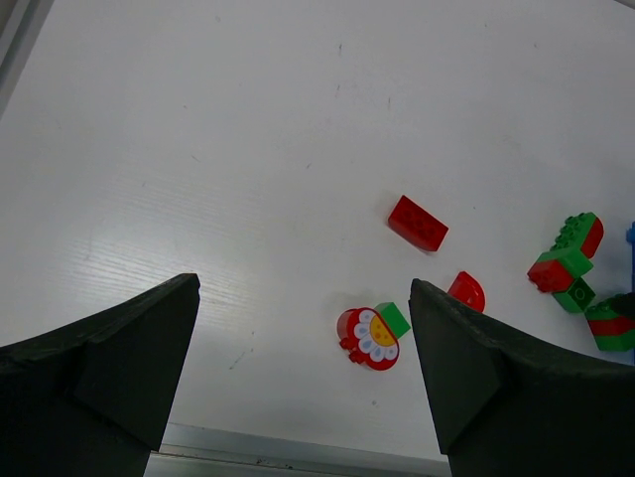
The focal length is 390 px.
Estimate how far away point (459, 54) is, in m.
0.504
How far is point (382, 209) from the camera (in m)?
0.431
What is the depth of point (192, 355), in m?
0.355
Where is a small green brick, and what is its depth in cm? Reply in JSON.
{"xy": [578, 297], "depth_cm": 45.0}
